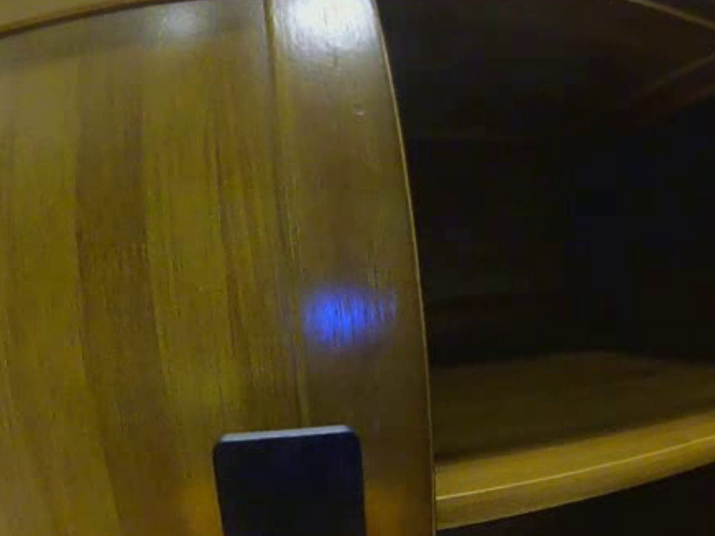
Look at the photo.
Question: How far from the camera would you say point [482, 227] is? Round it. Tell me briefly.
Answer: In camera coordinates, point [482, 227] has a depth of 50cm.

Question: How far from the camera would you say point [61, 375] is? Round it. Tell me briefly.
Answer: In camera coordinates, point [61, 375] has a depth of 11cm.

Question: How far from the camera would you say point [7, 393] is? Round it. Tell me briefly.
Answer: In camera coordinates, point [7, 393] has a depth of 11cm.

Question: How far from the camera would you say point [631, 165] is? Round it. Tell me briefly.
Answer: In camera coordinates, point [631, 165] has a depth of 39cm.

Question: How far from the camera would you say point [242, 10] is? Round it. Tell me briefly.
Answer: In camera coordinates, point [242, 10] has a depth of 13cm.

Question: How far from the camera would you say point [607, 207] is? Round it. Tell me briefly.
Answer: In camera coordinates, point [607, 207] has a depth of 44cm.

